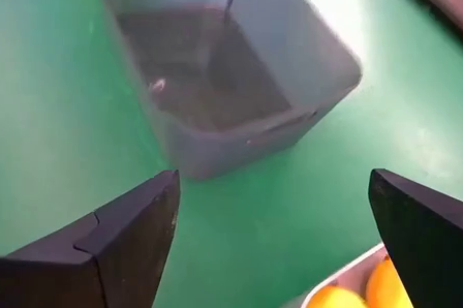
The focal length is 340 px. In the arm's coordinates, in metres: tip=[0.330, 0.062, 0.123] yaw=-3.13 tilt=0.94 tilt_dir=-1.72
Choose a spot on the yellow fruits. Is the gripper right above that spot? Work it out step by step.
Yellow fruits: pixel (357, 299)
Where the gripper would land: (226, 267)
Error right in the picture ≈ 0.066 m
Error up in the picture ≈ -0.023 m
Picture right, in the arm's axes = (cos(yaw), sin(yaw)) = (cos(-3.13), sin(-3.13)) = (-1.000, -0.012)
Picture up, in the arm's axes = (-sin(yaw), cos(yaw)) = (0.012, -1.000)
Move = error right × picture right + error up × picture up = 0.066 × (-1.000, -0.012) + (-0.023) × (0.012, -1.000) = (-0.066, 0.022) m
Target = tip + move = (0.330, 0.062) + (-0.066, 0.022) = (0.264, 0.084) m
Length of the move = √((-0.066)² + 0.022²) = 0.070 m
Lined up (within 0.02 m)? 0.070 ≥ 0.02, so no
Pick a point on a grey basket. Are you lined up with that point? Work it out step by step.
Grey basket: pixel (223, 70)
Where the gripper would land: (226, 267)
Error right in the picture ≈ -0.009 m
Error up in the picture ≈ 0.167 m
Picture right, in the arm's axes = (cos(yaw), sin(yaw)) = (cos(-3.13), sin(-3.13)) = (-1.000, -0.012)
Picture up, in the arm's axes = (-sin(yaw), cos(yaw)) = (0.012, -1.000)
Move = error right × picture right + error up × picture up = -0.009 × (-1.000, -0.012) + 0.167 × (0.012, -1.000) = (0.011, -0.167) m
Target = tip + move = (0.330, 0.062) + (0.011, -0.167) = (0.341, -0.105) m
Length of the move = √(0.011² + (-0.167)²) = 0.167 m
Lined up (within 0.02 m)? 0.167 ≥ 0.02, so no
